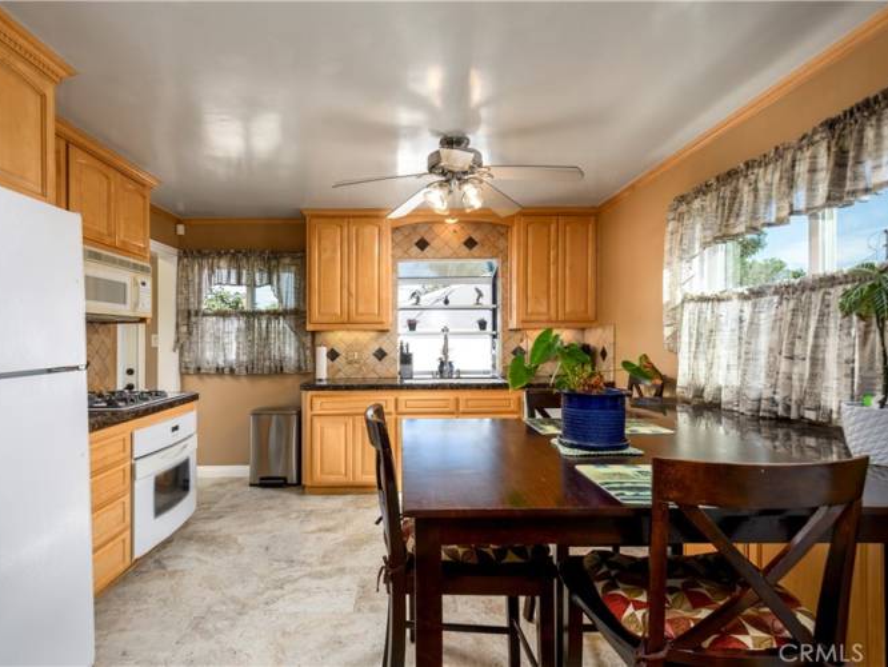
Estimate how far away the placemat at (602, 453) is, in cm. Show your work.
Opposite edges: (552, 445), (643, 454)
True size ≈ 30.4 cm
Apparent size = √((643 - 552)² + (454 - 445)²) = 91 px
Focal length ≈ 480 px
Distance = focal length × true size / apparent size = 480 × 30.4 / 91 = 160.4 cm
